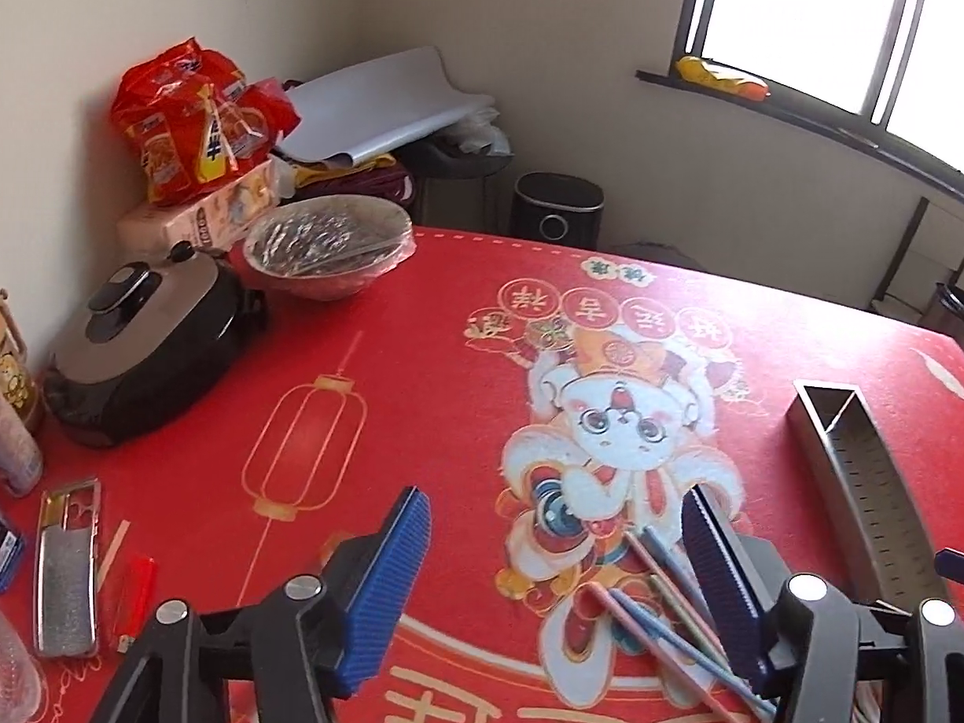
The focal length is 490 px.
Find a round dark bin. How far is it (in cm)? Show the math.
Pixel: (554, 207)
Edge pixels: (513, 201), (600, 216)
Span in pixels = sqrt((600 - 513)^2 + (216 - 201)^2) = 88 px
Physical span ≈ 22.0 cm
Distance from the camera = focal length * physical span / span in pixels = 490 * 22.0 / 88 = 122.5 cm
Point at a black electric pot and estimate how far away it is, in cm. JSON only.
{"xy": [161, 331], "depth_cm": 34.9}
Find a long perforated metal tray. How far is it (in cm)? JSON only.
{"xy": [881, 533], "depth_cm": 37.8}
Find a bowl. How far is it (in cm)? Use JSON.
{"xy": [388, 225], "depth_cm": 52.3}
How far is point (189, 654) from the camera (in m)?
0.054
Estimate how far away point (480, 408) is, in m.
0.434
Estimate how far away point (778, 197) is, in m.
1.279
